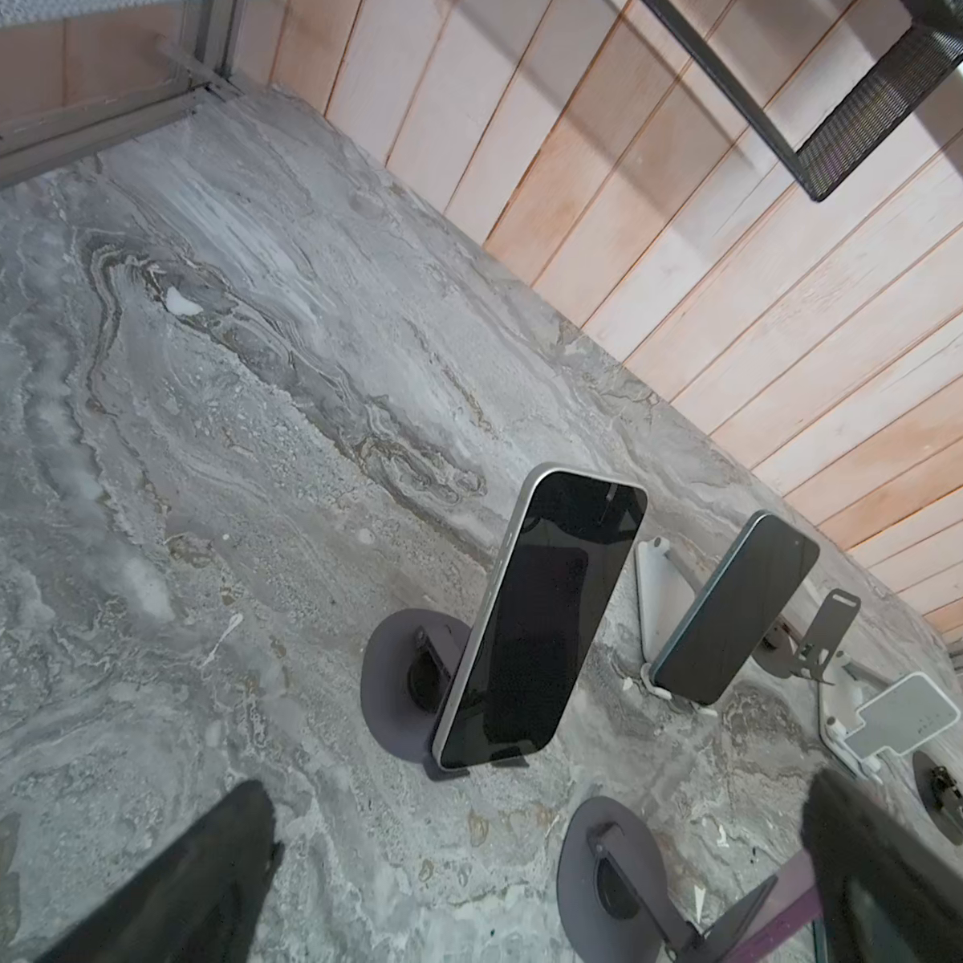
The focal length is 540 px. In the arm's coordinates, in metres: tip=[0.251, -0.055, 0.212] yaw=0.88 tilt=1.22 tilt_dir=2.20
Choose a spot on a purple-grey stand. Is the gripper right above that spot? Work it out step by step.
Purple-grey stand: at (619, 914)
Where the gripper would land: (258, 901)
Error right in the image ≈ 0.197 m
Error up in the image ≈ 0.001 m
Image right, in the arm's axes = (cos(yaw), sin(yaw)) = (cos(0.88), sin(0.88)) = (0.637, 0.771)
Image up, in the arm's axes = (-sin(yaw), cos(yaw)) = (-0.771, 0.637)
Move = error right * image right + error up * image up = 0.197 * (0.637, 0.771) + 0.001 * (-0.771, 0.637) = (0.125, 0.153) m
Goal = tip + move = (0.251, -0.055) + (0.125, 0.153) = (0.376, 0.098) m
Length of the move = sqrt(0.125^2 + 0.153^2) = 0.198 m
Lined up (within 0.02 m)? 0.198 >= 0.02, so no
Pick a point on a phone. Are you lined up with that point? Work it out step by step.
Phone: at (577, 516)
Where the gripper would land: (258, 901)
Error right in the image ≈ 0.062 m
Error up in the image ≈ 0.123 m
Image right, in the arm's axes = (cos(yaw), sin(yaw)) = (cos(0.88), sin(0.88)) = (0.637, 0.771)
Image up, in the arm's axes = (-sin(yaw), cos(yaw)) = (-0.771, 0.637)
Move = error right * image right + error up * image up = 0.062 * (0.637, 0.771) + 0.123 * (-0.771, 0.637) = (-0.055, 0.126) m
Goal = tip + move = (0.251, -0.055) + (-0.055, 0.126) = (0.196, 0.071) m
Length of the move = sqrt((-0.055)^2 + 0.126^2) = 0.137 m
Lined up (within 0.02 m)? 0.137 >= 0.02, so no
